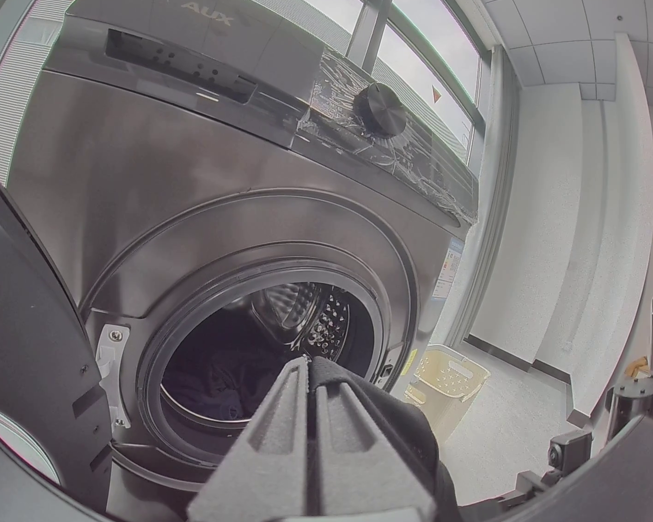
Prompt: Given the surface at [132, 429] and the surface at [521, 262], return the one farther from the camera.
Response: the surface at [521, 262]

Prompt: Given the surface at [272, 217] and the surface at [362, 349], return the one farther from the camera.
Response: the surface at [362, 349]

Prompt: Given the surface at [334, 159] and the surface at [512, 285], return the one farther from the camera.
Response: the surface at [512, 285]

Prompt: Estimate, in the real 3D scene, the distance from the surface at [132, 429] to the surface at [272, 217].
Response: 27.8 centimetres

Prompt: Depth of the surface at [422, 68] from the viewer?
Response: 124.4 centimetres

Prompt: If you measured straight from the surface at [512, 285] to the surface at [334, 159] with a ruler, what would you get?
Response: 242.8 centimetres

